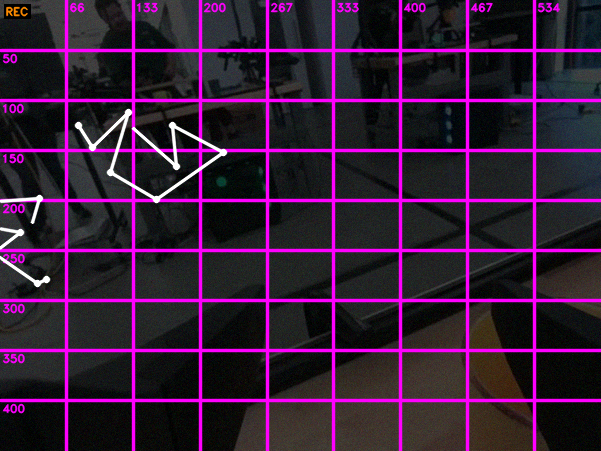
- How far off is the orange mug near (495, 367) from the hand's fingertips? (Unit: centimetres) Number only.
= 13.2
